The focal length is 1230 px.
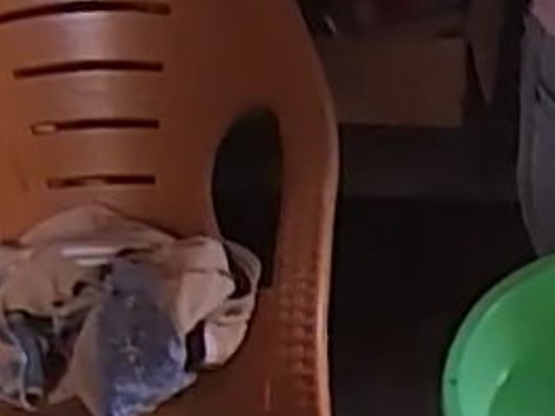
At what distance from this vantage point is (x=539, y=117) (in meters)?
0.759

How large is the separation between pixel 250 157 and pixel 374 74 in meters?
0.224

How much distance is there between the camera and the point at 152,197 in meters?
1.431

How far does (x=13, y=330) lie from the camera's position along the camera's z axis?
130.2cm

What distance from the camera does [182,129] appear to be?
141.9 centimetres

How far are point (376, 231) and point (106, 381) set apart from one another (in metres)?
0.513

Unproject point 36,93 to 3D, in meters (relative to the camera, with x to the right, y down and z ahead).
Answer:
(-0.275, -0.130, 1.429)

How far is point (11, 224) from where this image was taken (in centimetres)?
146.0

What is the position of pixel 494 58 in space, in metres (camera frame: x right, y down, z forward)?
(0.256, -0.176, 1.434)

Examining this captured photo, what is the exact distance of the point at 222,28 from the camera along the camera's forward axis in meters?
1.361

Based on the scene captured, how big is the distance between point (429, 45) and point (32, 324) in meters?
0.570

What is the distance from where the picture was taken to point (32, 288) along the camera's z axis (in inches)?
52.34

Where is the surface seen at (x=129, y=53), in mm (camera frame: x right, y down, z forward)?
(-165, -173, 1392)

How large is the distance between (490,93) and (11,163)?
0.569 metres

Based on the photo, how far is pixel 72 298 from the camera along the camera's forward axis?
132.0cm

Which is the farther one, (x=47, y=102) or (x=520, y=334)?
(x=47, y=102)

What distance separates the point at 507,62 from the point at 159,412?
563mm

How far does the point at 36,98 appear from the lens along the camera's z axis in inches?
56.25

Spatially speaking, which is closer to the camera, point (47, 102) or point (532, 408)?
point (532, 408)

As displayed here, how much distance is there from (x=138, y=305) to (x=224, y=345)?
0.344 ft
